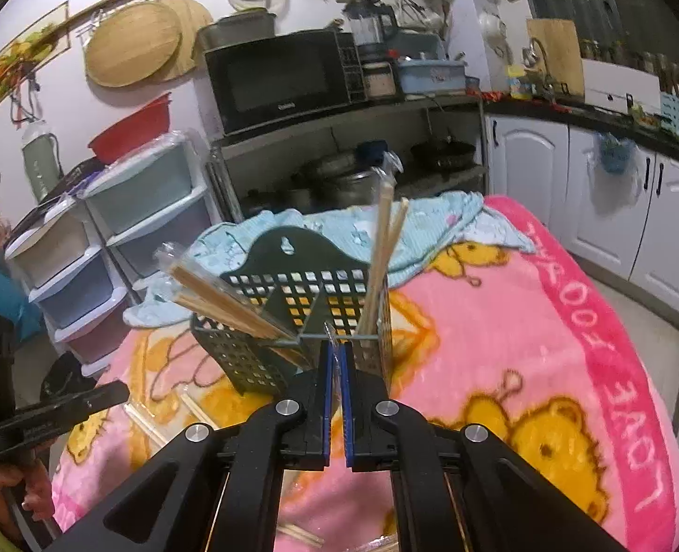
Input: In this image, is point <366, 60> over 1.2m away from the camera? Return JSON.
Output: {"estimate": false}
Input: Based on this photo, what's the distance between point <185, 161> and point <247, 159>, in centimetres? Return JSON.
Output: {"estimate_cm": 39.3}
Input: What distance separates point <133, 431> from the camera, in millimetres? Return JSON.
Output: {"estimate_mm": 263}
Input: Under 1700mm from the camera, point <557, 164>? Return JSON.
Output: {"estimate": true}
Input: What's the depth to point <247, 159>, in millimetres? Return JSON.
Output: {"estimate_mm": 1024}
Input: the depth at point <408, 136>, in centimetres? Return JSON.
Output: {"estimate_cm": 135.6}
